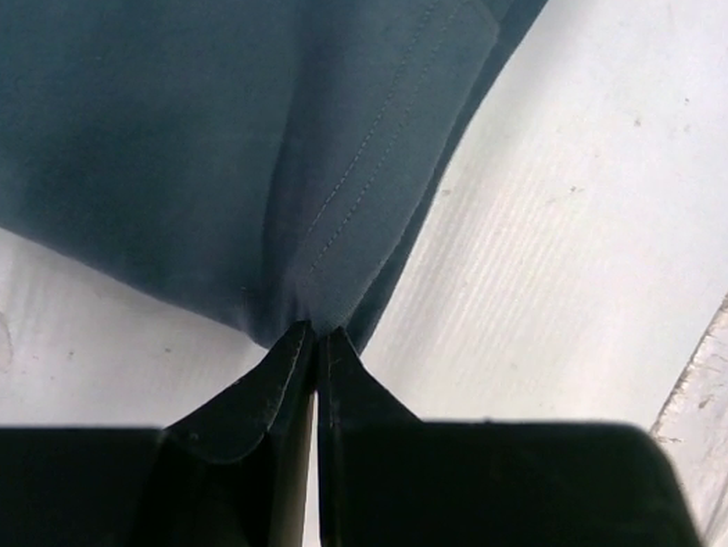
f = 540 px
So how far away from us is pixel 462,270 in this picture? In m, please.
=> 0.196
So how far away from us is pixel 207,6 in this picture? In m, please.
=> 0.117
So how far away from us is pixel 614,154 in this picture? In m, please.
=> 0.207
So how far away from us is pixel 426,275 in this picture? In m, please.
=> 0.191
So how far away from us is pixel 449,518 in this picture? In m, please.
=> 0.031
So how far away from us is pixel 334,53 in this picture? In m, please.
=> 0.130
